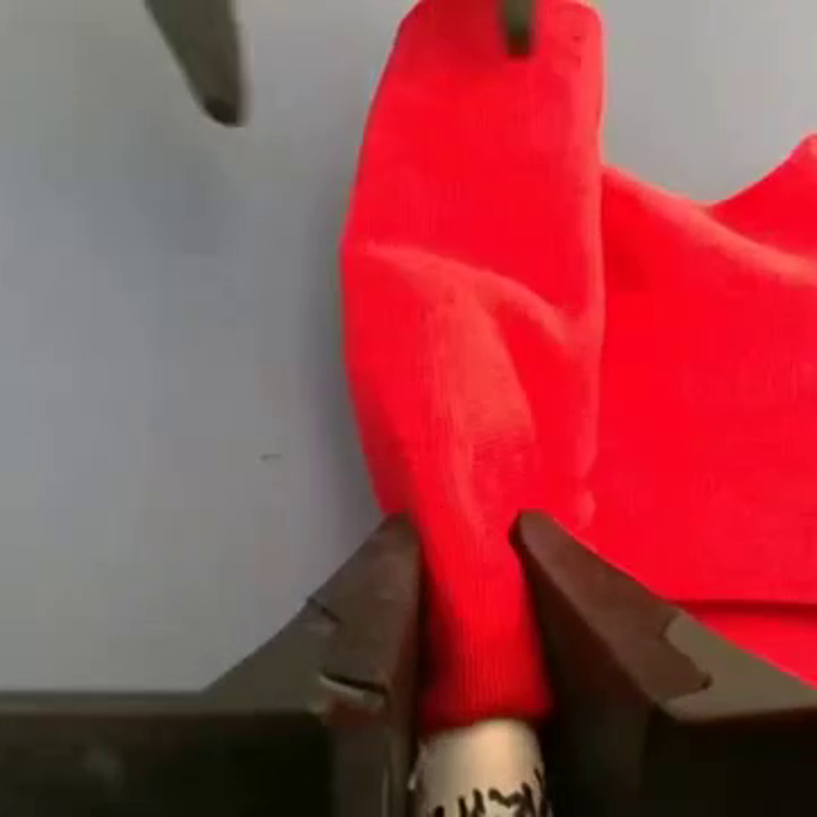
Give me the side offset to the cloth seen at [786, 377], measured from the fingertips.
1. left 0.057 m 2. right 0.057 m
2. right 0.057 m
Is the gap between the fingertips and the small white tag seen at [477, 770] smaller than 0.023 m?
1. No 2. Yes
1. No
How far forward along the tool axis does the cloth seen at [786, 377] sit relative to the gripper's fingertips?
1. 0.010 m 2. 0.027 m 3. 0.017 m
2. 0.027 m
